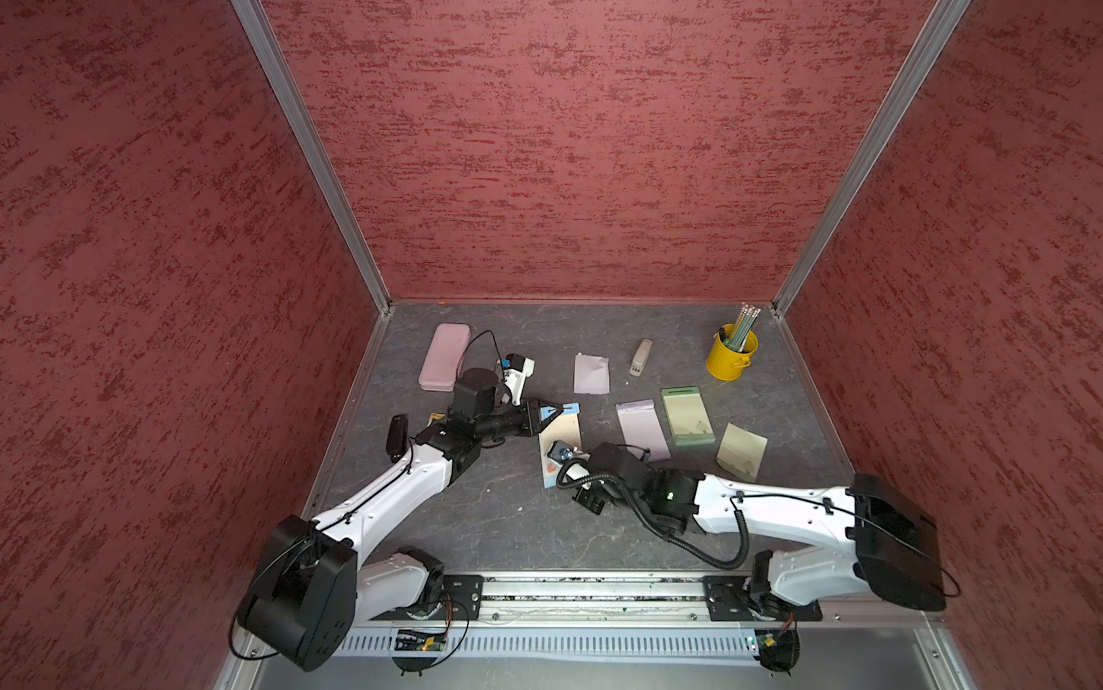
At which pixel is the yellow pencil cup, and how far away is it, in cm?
(724, 363), 101.8 cm
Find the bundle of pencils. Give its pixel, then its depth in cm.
(747, 315), 97.9 cm
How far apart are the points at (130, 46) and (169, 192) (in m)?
0.177
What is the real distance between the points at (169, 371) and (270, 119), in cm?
50.8
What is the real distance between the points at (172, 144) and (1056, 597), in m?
1.389
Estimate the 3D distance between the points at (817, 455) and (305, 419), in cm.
114.2
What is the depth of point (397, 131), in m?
0.880
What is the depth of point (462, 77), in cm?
79.6
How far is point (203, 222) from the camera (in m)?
0.643
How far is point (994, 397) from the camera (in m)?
0.652
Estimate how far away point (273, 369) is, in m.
0.801
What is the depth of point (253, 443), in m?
0.750
